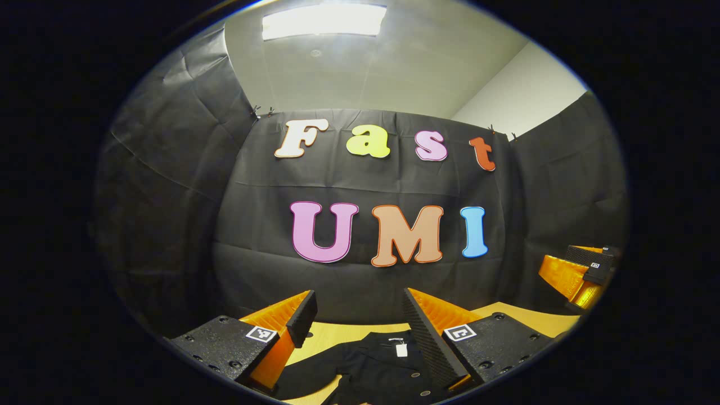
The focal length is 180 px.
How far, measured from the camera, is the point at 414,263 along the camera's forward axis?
2.296ft

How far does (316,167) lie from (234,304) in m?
0.884

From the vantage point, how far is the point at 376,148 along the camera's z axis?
2.837 feet

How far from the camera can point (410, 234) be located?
733 millimetres

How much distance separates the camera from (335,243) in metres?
0.720

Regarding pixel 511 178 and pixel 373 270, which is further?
pixel 511 178

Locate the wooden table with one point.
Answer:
[523, 317]

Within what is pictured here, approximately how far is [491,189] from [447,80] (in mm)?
1742

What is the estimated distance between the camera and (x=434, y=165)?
84.9 centimetres

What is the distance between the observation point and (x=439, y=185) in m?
0.810

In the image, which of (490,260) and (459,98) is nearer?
(490,260)

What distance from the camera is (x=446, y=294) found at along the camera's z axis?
652 millimetres

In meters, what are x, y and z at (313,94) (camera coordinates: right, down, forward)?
(-0.587, -1.569, 1.780)

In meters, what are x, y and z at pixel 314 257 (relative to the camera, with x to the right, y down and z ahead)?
(-0.188, 0.253, 0.696)

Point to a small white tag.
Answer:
[400, 349]

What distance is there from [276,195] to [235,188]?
0.258m

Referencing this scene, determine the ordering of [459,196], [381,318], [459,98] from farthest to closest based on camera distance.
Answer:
[459,98]
[459,196]
[381,318]

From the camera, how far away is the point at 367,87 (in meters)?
1.716

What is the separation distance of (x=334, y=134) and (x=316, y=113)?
254 millimetres
